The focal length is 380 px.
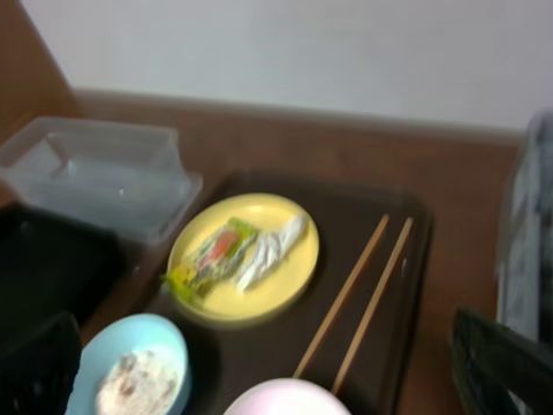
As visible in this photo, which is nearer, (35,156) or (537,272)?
(537,272)

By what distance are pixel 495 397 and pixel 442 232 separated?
0.388m

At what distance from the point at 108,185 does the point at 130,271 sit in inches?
8.22

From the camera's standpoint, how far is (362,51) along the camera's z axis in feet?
1.810

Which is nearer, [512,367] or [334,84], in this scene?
[512,367]

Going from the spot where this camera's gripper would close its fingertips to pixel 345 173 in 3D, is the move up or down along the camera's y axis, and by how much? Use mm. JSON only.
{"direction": "up", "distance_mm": 83}

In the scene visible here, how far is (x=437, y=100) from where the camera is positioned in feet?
1.817

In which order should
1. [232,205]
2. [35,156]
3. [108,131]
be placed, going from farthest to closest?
[35,156]
[108,131]
[232,205]

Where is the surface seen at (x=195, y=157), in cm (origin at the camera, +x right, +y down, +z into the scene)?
(-14.2, -8.7, 64.2)

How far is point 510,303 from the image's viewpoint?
30.8 centimetres

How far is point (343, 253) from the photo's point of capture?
1.453ft

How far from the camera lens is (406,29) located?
504 mm

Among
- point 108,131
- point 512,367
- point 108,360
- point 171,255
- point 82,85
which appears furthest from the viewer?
point 82,85

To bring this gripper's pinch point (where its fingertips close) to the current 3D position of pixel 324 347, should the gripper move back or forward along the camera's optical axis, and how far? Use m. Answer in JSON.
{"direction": "forward", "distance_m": 0.274}

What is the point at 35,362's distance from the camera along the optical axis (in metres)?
0.075

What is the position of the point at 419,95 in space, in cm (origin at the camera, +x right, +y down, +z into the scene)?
(21.0, -16.5, 55.8)

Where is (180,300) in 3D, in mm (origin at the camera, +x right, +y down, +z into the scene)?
(-109, 105, 417)

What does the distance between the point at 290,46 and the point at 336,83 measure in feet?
0.310

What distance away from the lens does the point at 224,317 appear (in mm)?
399

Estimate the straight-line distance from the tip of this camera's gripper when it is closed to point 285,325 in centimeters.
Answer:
31.1

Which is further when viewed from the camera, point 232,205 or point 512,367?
point 232,205

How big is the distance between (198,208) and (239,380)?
0.258m

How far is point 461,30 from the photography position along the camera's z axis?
476mm

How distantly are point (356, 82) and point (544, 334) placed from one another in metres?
0.414

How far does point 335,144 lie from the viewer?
594mm

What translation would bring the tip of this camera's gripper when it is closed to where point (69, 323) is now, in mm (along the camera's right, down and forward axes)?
(-46, -6, -5)

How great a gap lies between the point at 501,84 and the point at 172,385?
537 millimetres
